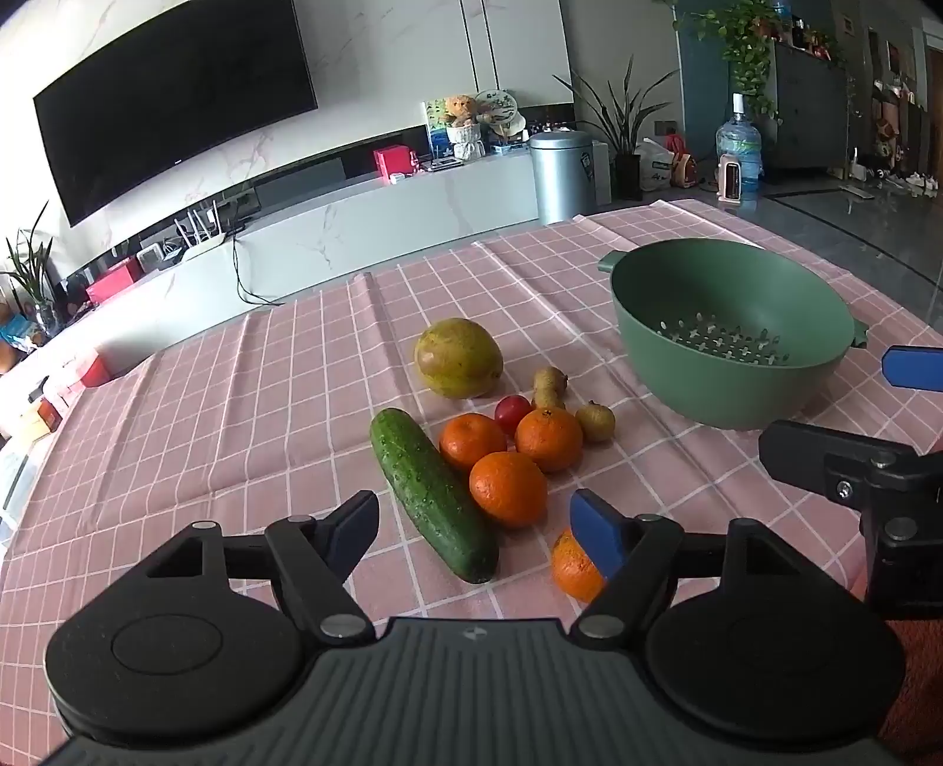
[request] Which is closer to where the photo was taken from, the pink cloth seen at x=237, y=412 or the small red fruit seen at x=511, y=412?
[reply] The small red fruit.
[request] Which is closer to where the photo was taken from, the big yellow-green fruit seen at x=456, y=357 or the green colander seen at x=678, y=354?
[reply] The green colander.
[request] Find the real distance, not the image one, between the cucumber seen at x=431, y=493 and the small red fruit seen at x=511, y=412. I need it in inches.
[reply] It's about 3.5 inches.
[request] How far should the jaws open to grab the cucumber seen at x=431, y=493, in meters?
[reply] I'd put it at 0.038 meters.
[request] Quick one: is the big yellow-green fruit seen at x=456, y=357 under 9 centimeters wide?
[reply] yes
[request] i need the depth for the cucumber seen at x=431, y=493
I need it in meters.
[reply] Somewhere near 0.242 meters.
